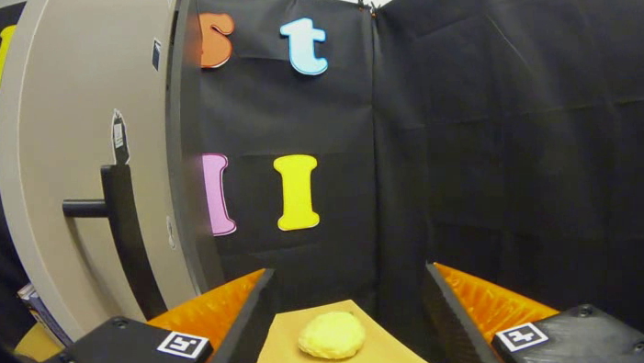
If I'm looking through this camera, how far away is the spot at pixel x=174, y=11, in cm?
=> It's about 33.0 centimeters away.
Of the two, the spot at pixel x=501, y=29 and the spot at pixel x=419, y=117, which is closest to the camera?
=> The closer one is the spot at pixel x=501, y=29.
which is nearer, the spot at pixel x=516, y=310 or the spot at pixel x=291, y=296
=> The spot at pixel x=516, y=310 is the nearer one.
depth from camera for the spot at pixel x=211, y=190
I need it in cm.
=> About 84.5 centimeters.
